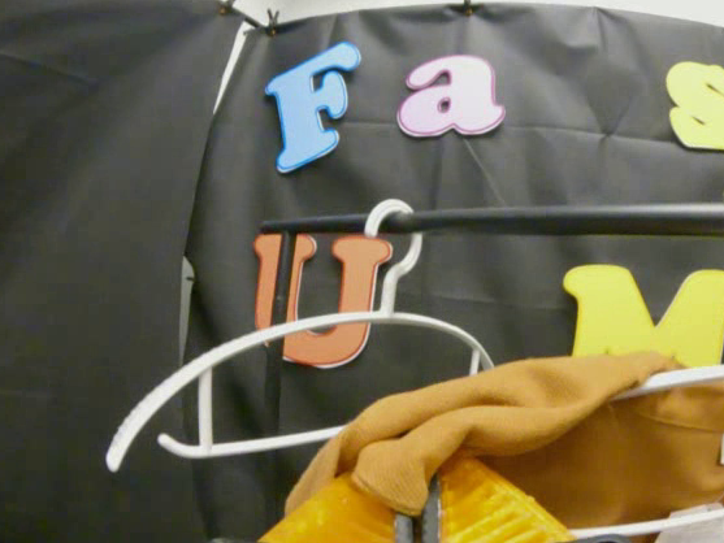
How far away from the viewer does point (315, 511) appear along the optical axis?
0.093 m

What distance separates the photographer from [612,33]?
0.625m

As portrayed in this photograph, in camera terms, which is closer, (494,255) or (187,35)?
(494,255)

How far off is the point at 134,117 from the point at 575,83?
0.895 m

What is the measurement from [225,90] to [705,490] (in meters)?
1.126

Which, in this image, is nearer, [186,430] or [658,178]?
[658,178]

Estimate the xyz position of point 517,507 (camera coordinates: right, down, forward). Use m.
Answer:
(0.038, 0.071, 0.089)

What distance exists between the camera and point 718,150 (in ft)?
1.745

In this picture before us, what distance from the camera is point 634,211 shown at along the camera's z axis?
161 millimetres

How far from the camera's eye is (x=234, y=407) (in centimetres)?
85.5

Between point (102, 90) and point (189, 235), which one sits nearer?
point (102, 90)

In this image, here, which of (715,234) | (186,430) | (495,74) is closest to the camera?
(715,234)

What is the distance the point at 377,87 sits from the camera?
0.800 metres

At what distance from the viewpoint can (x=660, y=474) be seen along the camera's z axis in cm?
13.3

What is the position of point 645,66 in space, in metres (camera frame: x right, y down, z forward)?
(0.543, -0.468, 0.597)

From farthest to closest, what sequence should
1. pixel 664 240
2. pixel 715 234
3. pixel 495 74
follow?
1. pixel 495 74
2. pixel 664 240
3. pixel 715 234

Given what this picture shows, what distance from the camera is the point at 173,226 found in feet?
2.713

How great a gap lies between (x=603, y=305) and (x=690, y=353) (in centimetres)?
19.5

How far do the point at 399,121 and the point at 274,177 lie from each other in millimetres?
295

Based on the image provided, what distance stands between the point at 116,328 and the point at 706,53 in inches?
53.73

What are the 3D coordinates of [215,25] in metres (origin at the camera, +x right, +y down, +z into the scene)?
(-0.408, -0.696, 0.849)

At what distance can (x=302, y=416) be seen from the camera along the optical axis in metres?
0.782

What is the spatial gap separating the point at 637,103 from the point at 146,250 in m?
1.016
